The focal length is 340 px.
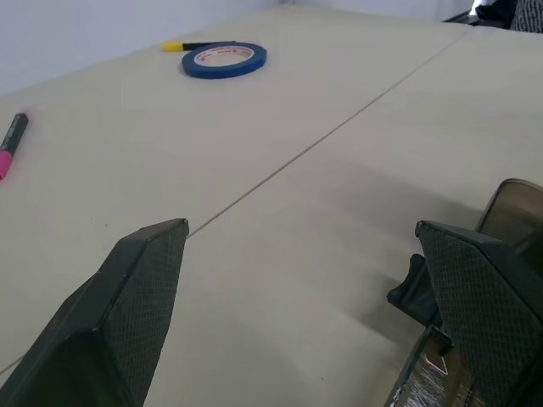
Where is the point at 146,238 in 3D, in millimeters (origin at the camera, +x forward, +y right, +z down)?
(77, -29, 8)

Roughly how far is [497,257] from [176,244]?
7.7cm

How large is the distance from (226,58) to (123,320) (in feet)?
1.616

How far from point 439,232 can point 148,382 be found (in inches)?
3.14

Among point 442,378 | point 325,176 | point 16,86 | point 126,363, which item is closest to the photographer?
point 126,363

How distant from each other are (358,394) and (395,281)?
64 mm

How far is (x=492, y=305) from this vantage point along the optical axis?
6.8 cm

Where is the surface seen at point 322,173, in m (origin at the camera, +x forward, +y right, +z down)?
(0.262, 0.040, -0.025)

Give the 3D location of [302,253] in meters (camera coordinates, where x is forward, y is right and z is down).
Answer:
(0.200, 0.018, 0.029)

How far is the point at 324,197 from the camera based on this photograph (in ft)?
0.784

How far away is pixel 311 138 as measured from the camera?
30.5 centimetres

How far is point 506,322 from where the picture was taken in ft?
0.209

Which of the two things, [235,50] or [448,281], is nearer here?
[448,281]

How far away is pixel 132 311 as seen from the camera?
0.064 m

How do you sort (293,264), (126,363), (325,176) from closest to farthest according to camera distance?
(126,363) < (293,264) < (325,176)

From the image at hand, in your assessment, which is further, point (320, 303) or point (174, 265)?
point (320, 303)

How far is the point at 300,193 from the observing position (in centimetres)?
24.5

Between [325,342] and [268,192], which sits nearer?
[325,342]

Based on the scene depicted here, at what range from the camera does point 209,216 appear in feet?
0.764

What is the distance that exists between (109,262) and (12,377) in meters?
0.024

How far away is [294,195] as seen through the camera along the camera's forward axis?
0.801 ft

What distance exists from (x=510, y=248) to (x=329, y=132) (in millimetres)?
250

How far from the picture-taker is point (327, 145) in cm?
29.3
